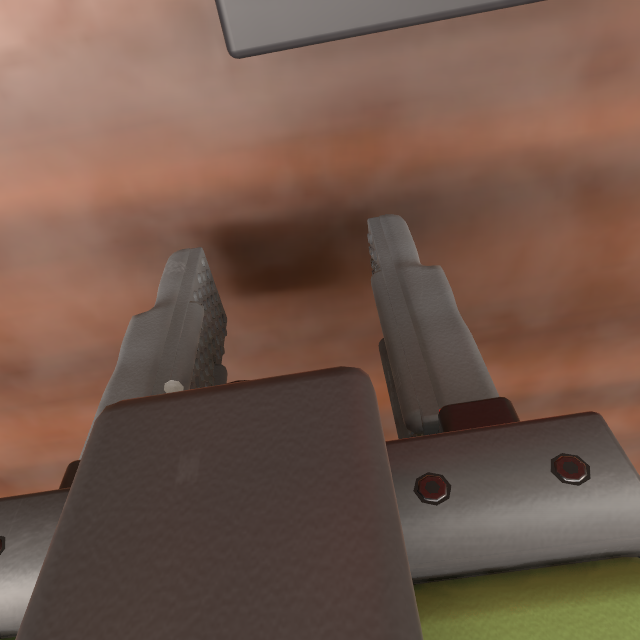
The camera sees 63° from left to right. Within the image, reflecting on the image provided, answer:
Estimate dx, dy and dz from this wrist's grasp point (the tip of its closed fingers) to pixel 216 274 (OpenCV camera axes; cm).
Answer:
(-2.7, 0.0, 1.7)

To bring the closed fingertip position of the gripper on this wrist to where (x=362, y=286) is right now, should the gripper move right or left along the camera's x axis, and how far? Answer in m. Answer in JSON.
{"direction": "right", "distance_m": 0.023}

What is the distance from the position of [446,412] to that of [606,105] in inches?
4.49

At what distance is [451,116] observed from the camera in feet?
0.48

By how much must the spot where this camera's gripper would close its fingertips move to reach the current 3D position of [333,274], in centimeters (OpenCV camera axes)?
(1.3, -0.1, 2.0)

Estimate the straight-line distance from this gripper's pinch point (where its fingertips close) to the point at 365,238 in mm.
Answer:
28

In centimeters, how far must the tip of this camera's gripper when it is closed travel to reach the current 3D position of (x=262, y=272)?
2.1

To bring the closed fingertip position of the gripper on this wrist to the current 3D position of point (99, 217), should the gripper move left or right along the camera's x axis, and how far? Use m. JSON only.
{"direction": "left", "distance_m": 0.059}

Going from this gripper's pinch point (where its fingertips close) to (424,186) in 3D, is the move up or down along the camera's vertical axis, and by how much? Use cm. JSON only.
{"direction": "up", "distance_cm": 2.6}

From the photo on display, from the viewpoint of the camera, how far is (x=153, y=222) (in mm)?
161

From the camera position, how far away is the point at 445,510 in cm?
6.5

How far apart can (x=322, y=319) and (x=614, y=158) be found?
0.348 feet

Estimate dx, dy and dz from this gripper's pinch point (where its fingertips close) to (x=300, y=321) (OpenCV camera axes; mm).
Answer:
(1, 15, 32)

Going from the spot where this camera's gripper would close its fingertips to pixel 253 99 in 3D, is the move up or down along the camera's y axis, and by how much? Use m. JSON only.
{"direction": "up", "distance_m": 0.045}

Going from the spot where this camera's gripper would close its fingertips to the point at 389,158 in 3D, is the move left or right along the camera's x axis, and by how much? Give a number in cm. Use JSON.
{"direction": "right", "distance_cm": 2.9}

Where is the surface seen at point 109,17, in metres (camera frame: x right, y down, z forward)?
(-0.051, -0.074, 0.126)

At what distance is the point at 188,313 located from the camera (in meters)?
0.12

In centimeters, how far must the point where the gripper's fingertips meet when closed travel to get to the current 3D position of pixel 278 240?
1.6

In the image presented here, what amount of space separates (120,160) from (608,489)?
0.465 ft

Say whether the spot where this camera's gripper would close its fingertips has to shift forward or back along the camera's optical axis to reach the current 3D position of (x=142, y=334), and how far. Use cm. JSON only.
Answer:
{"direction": "back", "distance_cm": 3.8}
